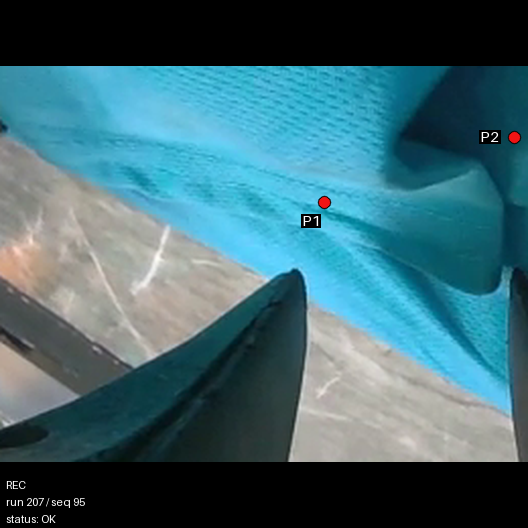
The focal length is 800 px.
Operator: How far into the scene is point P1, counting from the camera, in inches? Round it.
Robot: 6
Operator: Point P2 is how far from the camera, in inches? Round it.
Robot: 5
